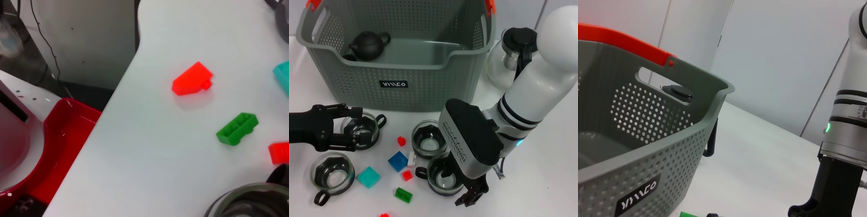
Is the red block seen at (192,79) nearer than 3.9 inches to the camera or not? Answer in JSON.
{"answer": false}

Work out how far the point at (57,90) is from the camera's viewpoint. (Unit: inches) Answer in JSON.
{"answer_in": 44.8}

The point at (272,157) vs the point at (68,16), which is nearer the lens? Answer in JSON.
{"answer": "point at (272,157)"}

